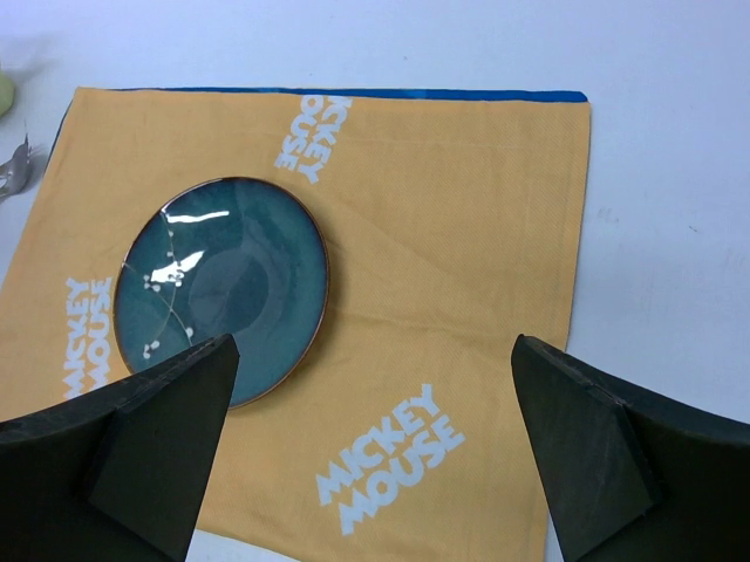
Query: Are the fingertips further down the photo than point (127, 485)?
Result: No.
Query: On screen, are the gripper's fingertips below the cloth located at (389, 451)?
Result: No.
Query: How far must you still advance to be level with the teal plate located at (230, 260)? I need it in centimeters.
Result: Roughly 21.3cm.
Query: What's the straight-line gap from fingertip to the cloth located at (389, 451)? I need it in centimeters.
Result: Roughly 24.1cm.
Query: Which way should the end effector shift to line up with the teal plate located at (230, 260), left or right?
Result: Left.
